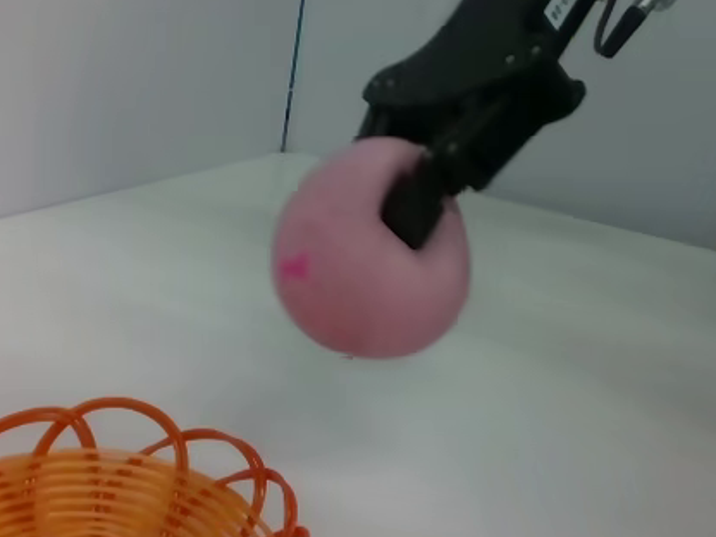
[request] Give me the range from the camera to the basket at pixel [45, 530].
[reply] Roughly 29.9 cm.
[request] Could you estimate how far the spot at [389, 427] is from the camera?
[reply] Roughly 43.0 cm.
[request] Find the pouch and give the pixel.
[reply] Not in this picture.
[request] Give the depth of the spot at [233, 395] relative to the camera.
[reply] Roughly 43.9 cm.
